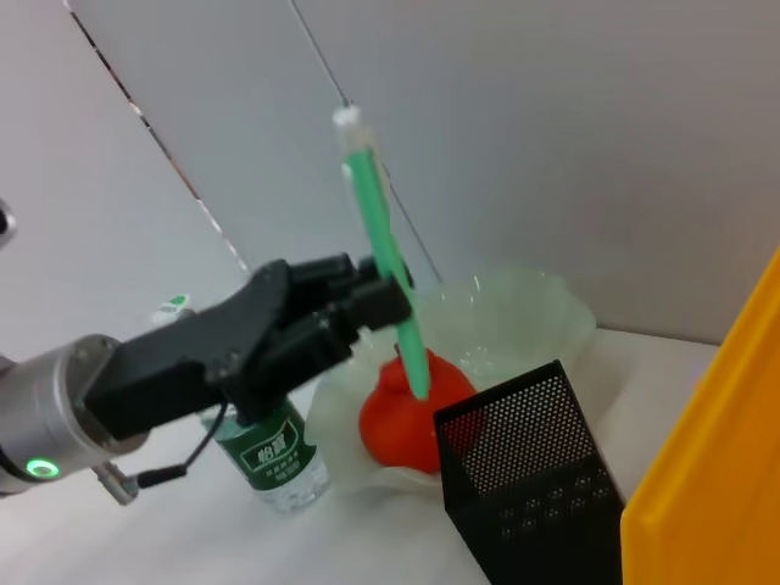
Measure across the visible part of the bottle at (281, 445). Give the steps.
True size ≈ 5.2 cm
Edge pixels: (244, 475), (302, 429)
Size in the image = √((302 - 244)² + (475 - 429)²) = 74 px
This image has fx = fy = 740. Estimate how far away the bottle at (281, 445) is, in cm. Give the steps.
Depth = focal length × true size / size in the image = 740 × 5.2 / 74 = 52.0 cm
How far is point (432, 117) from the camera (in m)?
0.535
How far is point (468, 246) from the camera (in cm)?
60.8
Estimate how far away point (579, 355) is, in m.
0.483
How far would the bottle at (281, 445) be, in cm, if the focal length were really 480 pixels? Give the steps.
Depth = focal length × true size / size in the image = 480 × 5.2 / 74 = 33.7 cm
